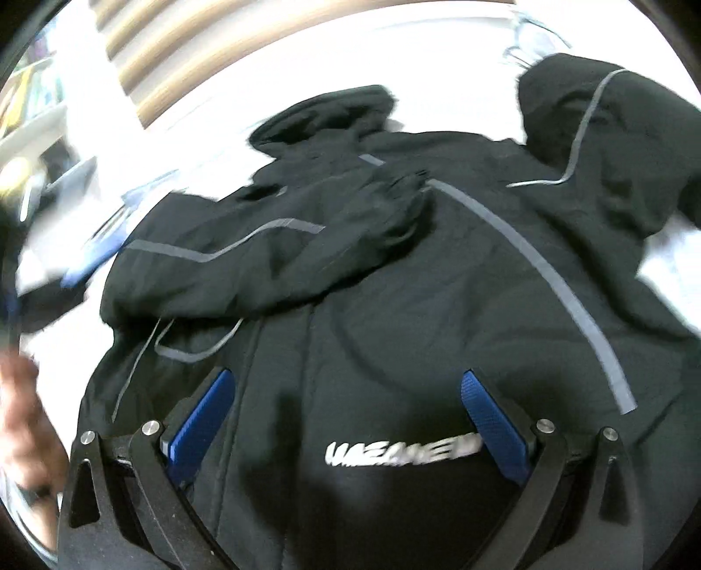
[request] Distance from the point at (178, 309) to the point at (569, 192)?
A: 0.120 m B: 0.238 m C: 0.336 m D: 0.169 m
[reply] C: 0.336 m
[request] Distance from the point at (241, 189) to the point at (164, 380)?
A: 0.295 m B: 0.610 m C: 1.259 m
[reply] A: 0.295 m
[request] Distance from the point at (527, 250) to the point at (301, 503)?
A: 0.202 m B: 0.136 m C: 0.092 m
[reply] A: 0.202 m
